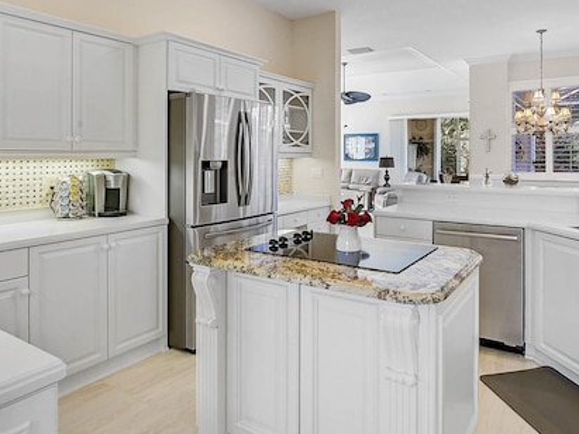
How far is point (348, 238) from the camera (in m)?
1.904
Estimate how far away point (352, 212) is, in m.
1.850
